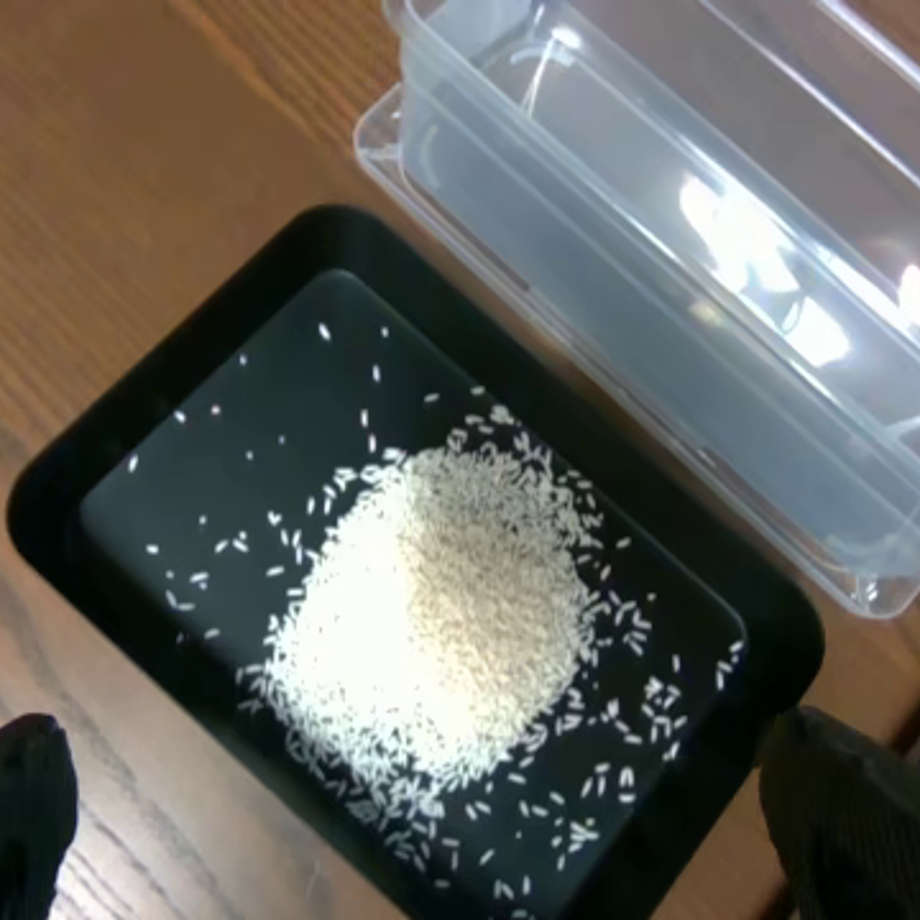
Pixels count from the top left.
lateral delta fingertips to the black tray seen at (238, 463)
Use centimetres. left: 7.2 centimeters
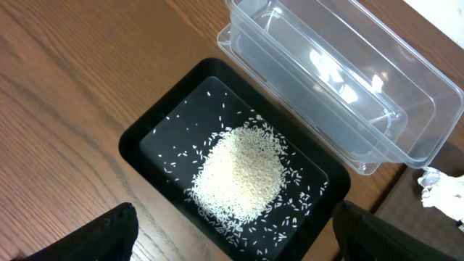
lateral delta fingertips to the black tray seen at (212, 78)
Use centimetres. left: 3.5 centimeters
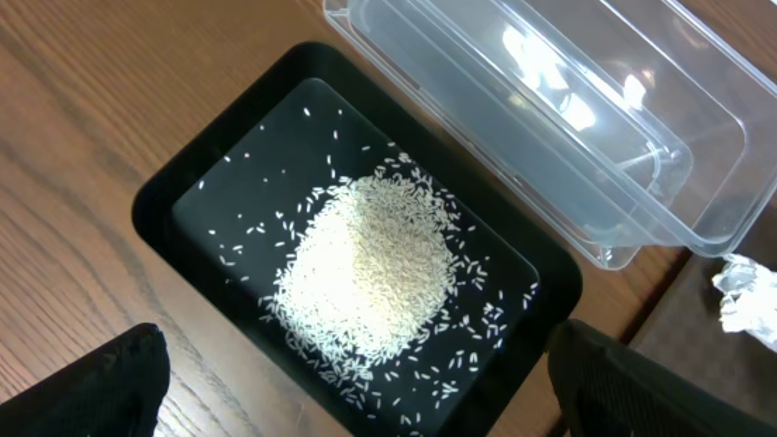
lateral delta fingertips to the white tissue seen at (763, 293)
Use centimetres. right: 31.2 centimeters
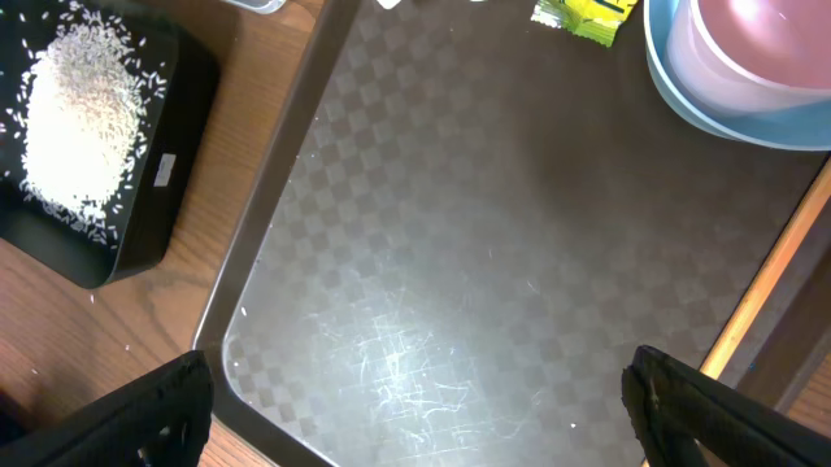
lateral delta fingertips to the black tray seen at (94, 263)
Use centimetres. left: 23.7 centimeters
